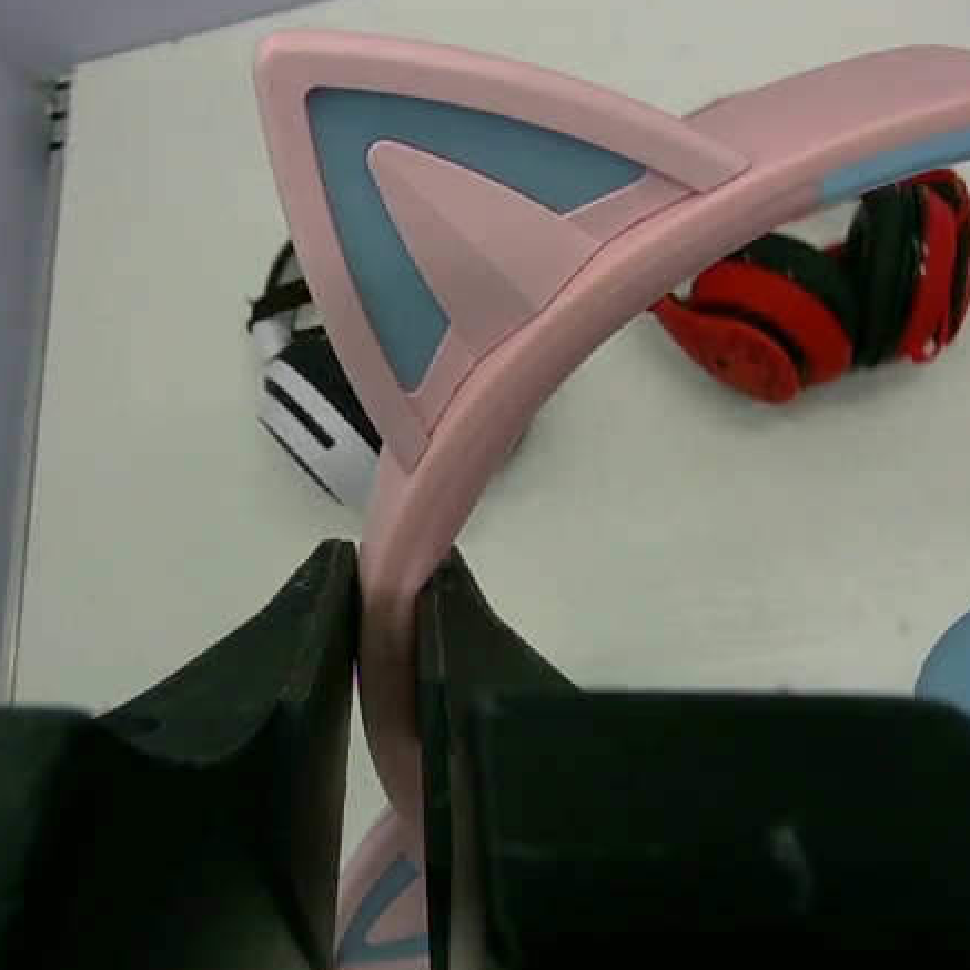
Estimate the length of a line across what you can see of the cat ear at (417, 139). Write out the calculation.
Real size ~ 3.9 cm
Opposite edges: (320, 31), (556, 294)
Apparent size = sqrt((556 - 320)**2 + (294 - 31)**2) = 353 px
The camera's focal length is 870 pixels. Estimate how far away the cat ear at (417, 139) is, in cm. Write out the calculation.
Depth = focal length * real size / apparent size = 870 * 3.9 / 353 = 9.6 cm
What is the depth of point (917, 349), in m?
0.401
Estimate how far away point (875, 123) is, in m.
0.091
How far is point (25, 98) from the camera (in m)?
0.681
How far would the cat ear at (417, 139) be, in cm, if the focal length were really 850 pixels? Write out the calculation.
Depth = focal length * real size / apparent size = 850 * 3.9 / 353 = 9.4 cm
